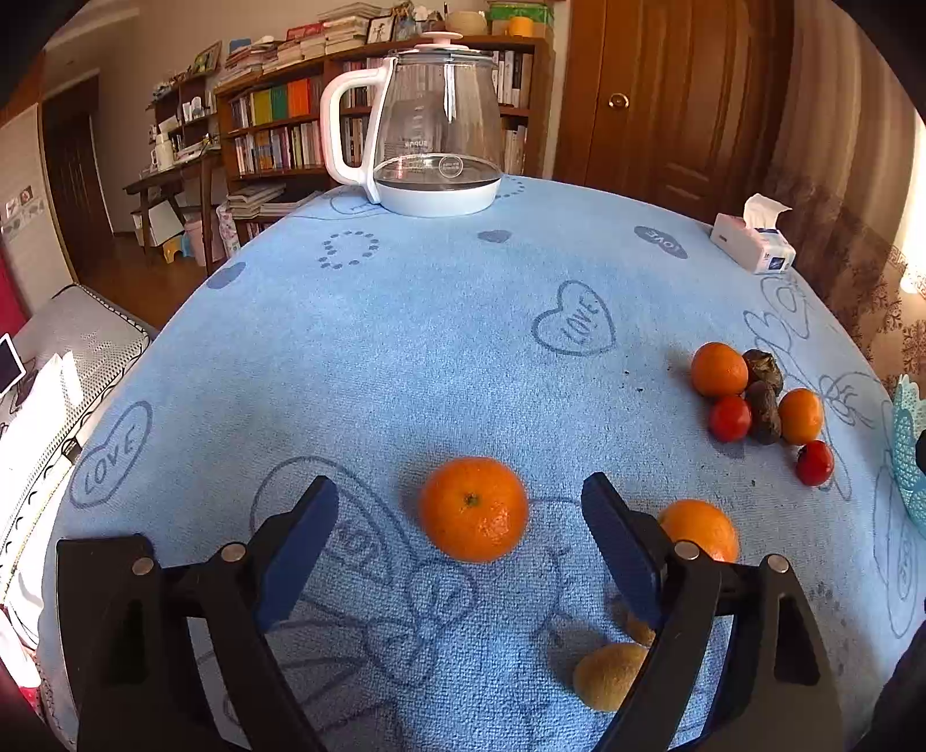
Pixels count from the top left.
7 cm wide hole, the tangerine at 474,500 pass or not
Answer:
yes
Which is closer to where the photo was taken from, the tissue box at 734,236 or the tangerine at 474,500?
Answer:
tangerine
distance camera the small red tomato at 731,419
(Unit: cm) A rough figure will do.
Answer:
16
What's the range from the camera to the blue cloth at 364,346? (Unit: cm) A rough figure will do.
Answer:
20
